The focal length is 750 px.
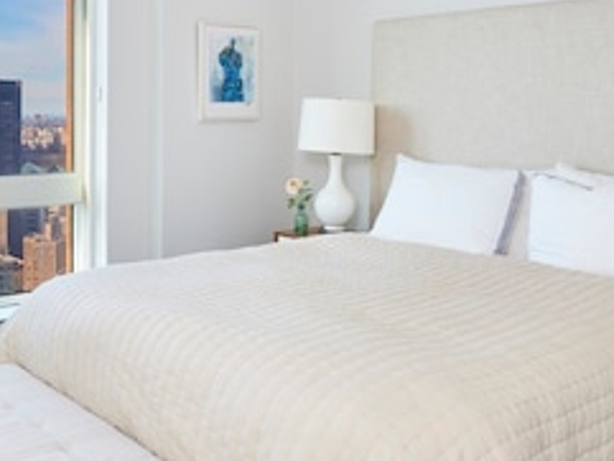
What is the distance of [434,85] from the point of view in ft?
12.5

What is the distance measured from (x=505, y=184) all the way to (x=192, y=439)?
2.07 meters

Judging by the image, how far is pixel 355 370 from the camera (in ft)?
5.59

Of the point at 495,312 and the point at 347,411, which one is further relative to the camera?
the point at 495,312

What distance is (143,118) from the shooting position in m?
3.94

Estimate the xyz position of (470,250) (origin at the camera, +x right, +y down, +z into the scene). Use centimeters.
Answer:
(64, 7, 327)

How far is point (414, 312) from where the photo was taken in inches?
88.1

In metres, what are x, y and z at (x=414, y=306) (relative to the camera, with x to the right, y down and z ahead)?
(0.29, 0.21, 2.30)

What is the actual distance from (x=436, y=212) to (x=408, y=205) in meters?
0.16

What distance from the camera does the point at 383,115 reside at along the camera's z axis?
4.04 meters

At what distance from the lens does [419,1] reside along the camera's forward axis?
155 inches

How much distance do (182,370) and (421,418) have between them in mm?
587

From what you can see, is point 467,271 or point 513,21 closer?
point 467,271

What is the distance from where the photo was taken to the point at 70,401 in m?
2.13

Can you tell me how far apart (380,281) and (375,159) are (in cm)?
160

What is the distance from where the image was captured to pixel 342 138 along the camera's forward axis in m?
3.88

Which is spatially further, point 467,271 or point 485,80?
point 485,80

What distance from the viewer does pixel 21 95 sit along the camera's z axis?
3.74 m

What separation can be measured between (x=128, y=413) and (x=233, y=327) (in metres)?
0.34

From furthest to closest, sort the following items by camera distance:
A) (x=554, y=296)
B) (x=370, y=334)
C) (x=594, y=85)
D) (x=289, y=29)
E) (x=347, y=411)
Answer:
(x=289, y=29), (x=594, y=85), (x=554, y=296), (x=370, y=334), (x=347, y=411)

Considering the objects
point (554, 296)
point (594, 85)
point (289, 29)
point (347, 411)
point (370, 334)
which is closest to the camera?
point (347, 411)

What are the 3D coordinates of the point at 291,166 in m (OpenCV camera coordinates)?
(-0.11, -0.40, 4.62)

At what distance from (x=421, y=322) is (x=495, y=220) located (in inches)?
50.9
